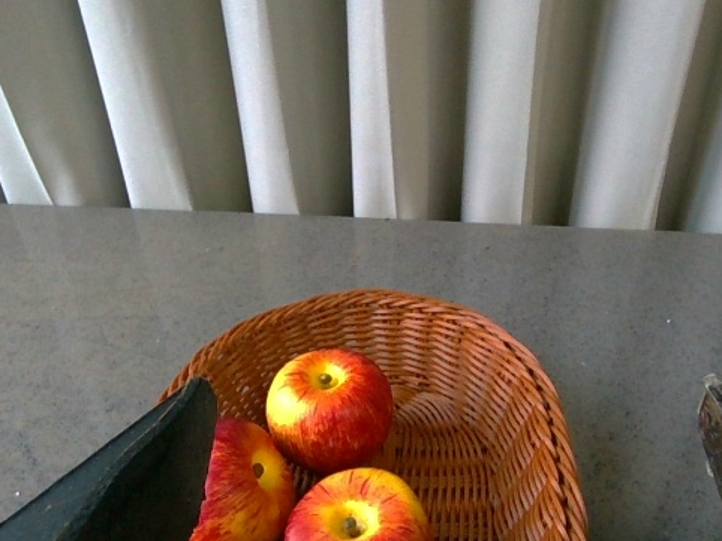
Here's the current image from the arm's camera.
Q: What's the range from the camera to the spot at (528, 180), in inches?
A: about 25.4 in
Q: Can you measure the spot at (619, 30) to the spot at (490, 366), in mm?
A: about 370 mm
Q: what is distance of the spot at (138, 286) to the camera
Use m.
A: about 0.600 m
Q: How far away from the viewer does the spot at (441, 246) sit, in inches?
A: about 25.3 in
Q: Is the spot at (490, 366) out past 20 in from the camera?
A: nope
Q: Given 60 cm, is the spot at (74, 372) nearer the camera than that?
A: yep
